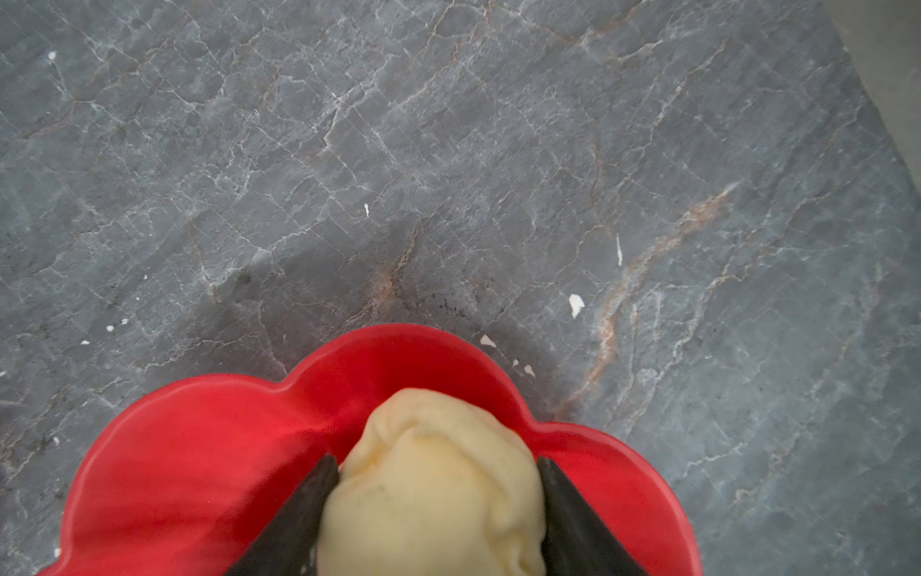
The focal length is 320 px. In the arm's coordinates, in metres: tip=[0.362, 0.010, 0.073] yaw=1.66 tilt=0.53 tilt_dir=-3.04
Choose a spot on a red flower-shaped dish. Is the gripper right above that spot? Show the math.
Red flower-shaped dish: at (198, 448)
Where the gripper would land: (436, 471)
Offset right in the image ≈ -0.088 m
Offset up in the image ≈ -0.003 m
Image right, in the arm's axes = (cos(yaw), sin(yaw)) = (cos(1.66), sin(1.66)) = (-0.089, 0.996)
Image up, in the arm's axes = (-sin(yaw), cos(yaw)) = (-0.996, -0.089)
Move = offset right × image right + offset up × image up = -0.088 × (-0.089, 0.996) + (-0.003) × (-0.996, -0.089) = (0.011, -0.087) m
Target = tip + move = (0.362, 0.010) + (0.011, -0.087) = (0.373, -0.077) m
Length of the move = √(0.011² + (-0.087)²) = 0.088 m
Lined up (within 0.02 m)? 0.088 ≥ 0.02, so no
